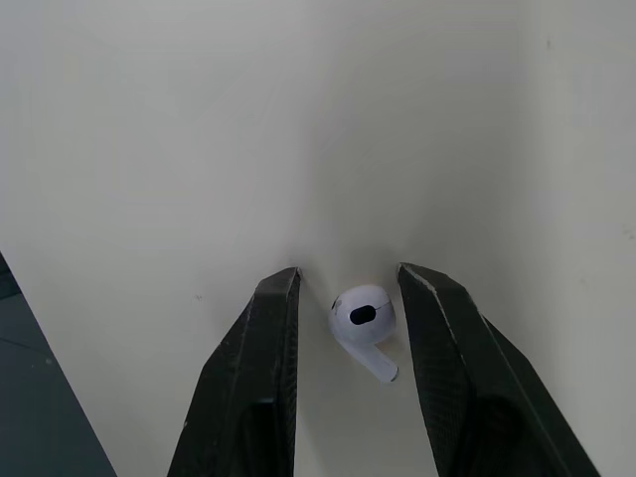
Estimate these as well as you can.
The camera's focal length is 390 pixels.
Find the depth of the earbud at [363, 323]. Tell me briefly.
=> The earbud at [363, 323] lies at roughly 10.0 centimeters from the camera.
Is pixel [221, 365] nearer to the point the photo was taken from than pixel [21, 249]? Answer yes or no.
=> yes
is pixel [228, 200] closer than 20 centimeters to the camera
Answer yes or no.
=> yes
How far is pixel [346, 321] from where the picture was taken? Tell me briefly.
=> The camera is separated from pixel [346, 321] by 10.0 centimeters.
